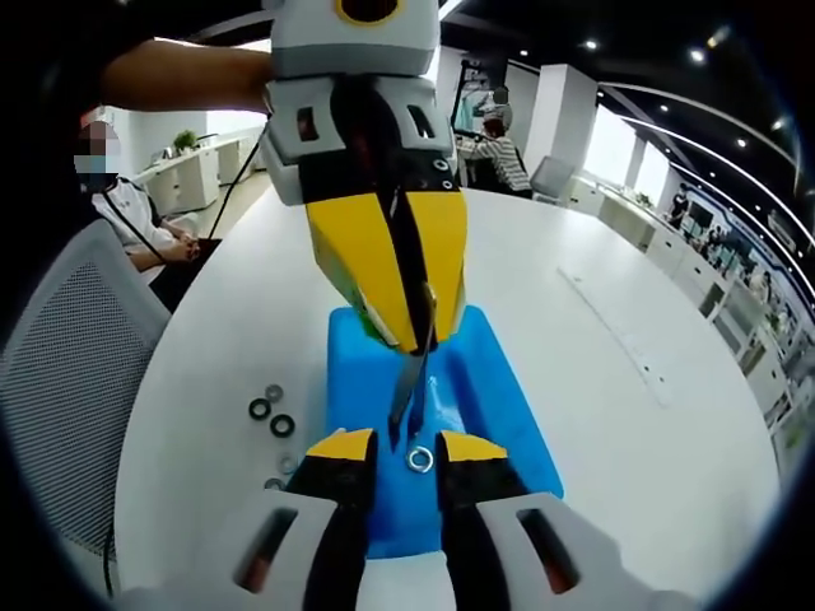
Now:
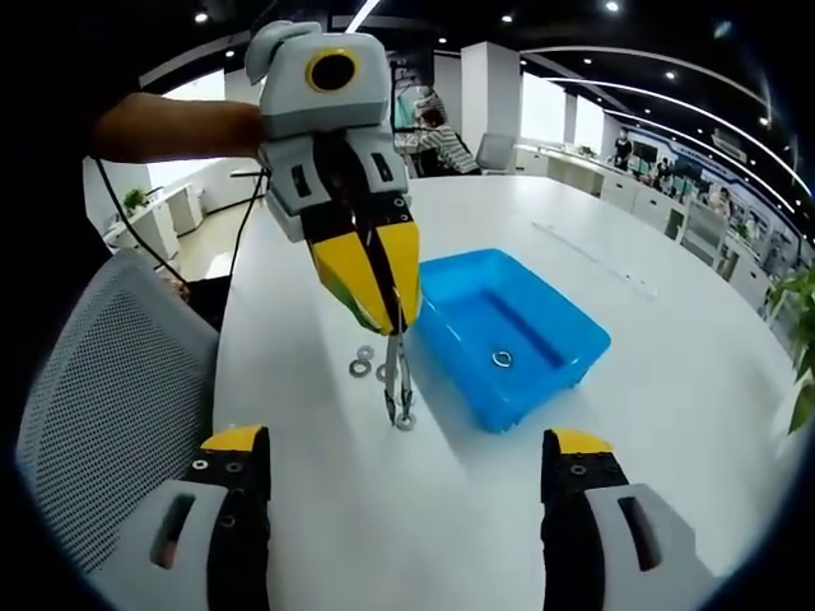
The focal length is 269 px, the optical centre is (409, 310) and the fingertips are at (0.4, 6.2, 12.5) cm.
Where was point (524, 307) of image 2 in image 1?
[483, 394]
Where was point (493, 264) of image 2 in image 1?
[470, 329]
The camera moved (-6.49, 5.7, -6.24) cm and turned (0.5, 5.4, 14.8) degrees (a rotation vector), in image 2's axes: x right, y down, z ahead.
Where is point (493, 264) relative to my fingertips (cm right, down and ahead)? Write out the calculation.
Same point in image 1: (470, 329)
Lens distortion: small
With the camera's turn undone = (470, 329) rotated by (-0.5, -5.4, -14.8) degrees = (447, 318)
Disparity in y = 318 - 264 = 54 px
Pixels from centre = 318 - 310 = 8 px
Depth = (focal length × move down - pixels from centre × move ahead) / disparity = (269 × 5.7 - 8 × (-6.24)) / 54 = (1533.3 - (-49.92)) / 54 = 1583.22 / 54 = 29.3 cm
Right of the camera ≈ 9.5 cm
Down from the camera ≈ -5.3 cm
Offset = (right, down, depth) - fingertips = (9.5, -5.3, 29.3) - (0.4, 6.2, 12.5) = (9.1, -11.5, 16.8) cm
Is that point where the fingertips would close? no
